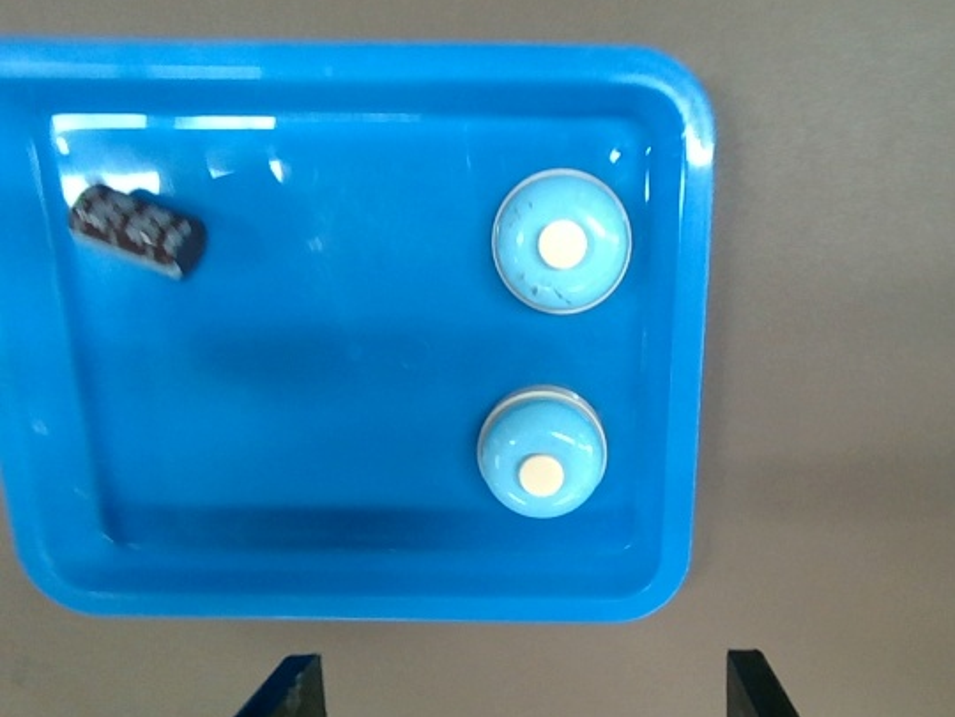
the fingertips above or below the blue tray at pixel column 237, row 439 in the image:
below
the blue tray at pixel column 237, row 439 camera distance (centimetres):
35.0
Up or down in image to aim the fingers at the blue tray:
up
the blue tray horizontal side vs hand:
left
